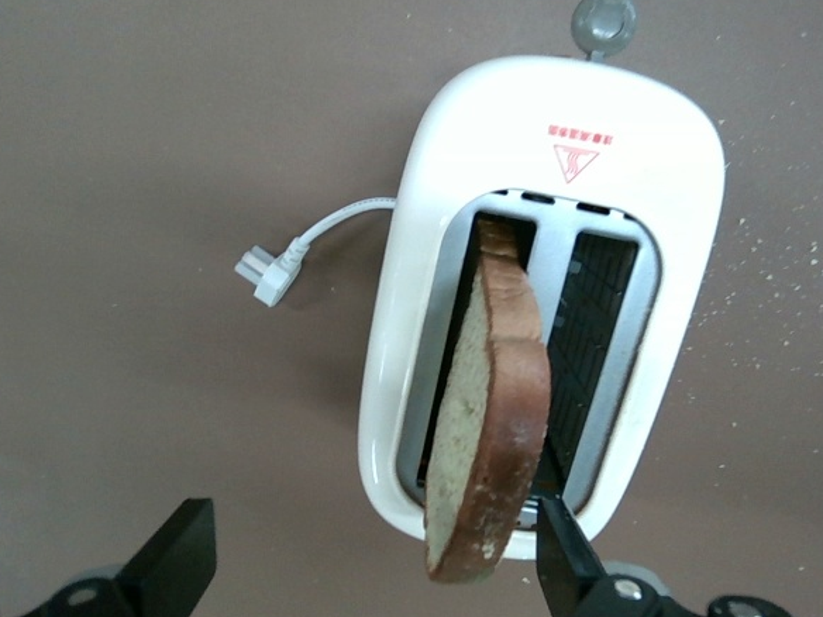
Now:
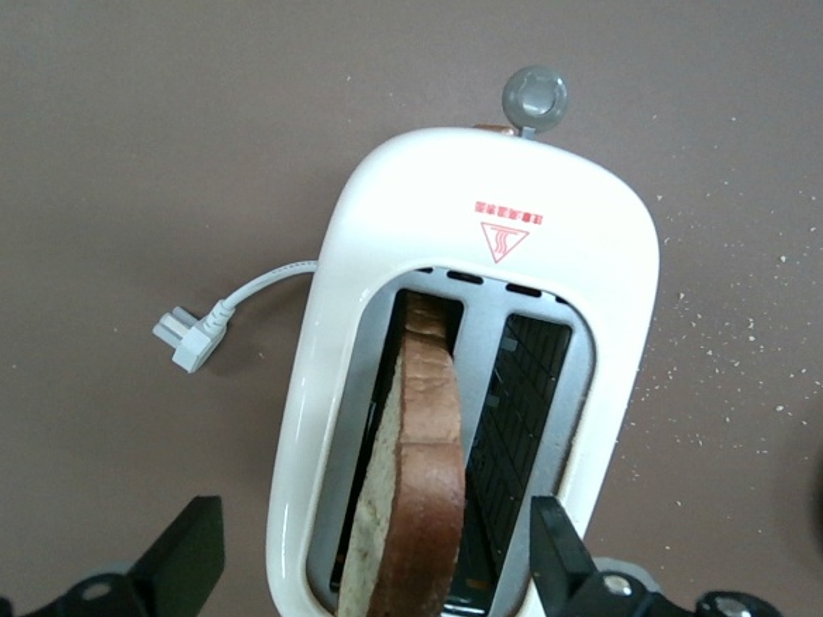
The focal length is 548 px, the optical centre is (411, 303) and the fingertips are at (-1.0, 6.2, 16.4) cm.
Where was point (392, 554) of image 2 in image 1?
[489, 429]
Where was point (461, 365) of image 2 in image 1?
[534, 281]
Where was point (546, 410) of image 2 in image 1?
[612, 323]
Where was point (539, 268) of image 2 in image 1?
[608, 186]
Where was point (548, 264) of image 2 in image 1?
[618, 182]
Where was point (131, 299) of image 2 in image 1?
[212, 241]
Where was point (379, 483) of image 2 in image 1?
[468, 381]
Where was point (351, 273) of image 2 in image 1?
[432, 198]
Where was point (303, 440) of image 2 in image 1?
[391, 353]
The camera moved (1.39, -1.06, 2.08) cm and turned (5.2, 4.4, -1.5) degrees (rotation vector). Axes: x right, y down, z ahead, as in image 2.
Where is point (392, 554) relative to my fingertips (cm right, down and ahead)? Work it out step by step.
In image 1: (489, 429)
Lens distortion: small
With the camera's turn undone = (489, 429) rotated by (-5.2, -4.4, 1.5) degrees = (444, 483)
Parallax in y = 483 - 554 = -71 px
Pixels from centre = 483 - 303 = 180 px
Depth = (focal length × move down - pixels from centre × move ahead) / parallax = (548 × (-1.06) - 180 × 2.08) / (-71) = (-580.88 - 374.4) / (-71) = -955.28 / (-71) = 13.5 cm
Right of the camera = (x - centre x) × depth / focal length = (392 - 411) × 13.5 / 548 = -0.5 cm
Down from the camera = (y - centre y) × depth / focal length = (554 - 303) × 13.5 / 548 = 6.2 cm
Offset = (right, down, depth) - fingertips = (-0.5, 6.2, 13.5) - (-1.0, 6.2, 16.4) = (0.5, 0.0, -2.9) cm
If I closed now, would that point be between the fingertips? maybe
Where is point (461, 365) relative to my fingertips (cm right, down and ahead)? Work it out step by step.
In image 1: (534, 281)
Lens distortion: small
With the camera's turn undone = (534, 281) rotated by (-5.2, -4.4, 1.5) degrees = (490, 333)
Parallax in y = 333 - 365 = -32 px
Pixels from centre = 333 - 303 = 30 px
Depth = (focal length × move down - pixels from centre × move ahead) / parallax = (548 × (-1.06) - 30 × 2.08) / (-32) = (-580.88 - 62.4) / (-32) = -643.28 / (-32) = 20.1 cm
Right of the camera = (x - centre x) × depth / focal length = (461 - 411) × 20.1 / 548 = 1.8 cm
Down from the camera = (y - centre y) × depth / focal length = (365 - 303) × 20.1 / 548 = 2.3 cm
Offset = (right, down, depth) - fingertips = (1.8, 2.3, 20.1) - (-1.0, 6.2, 16.4) = (2.8, -3.9, 3.7) cm
If I closed now, would that point be between the fingertips? no
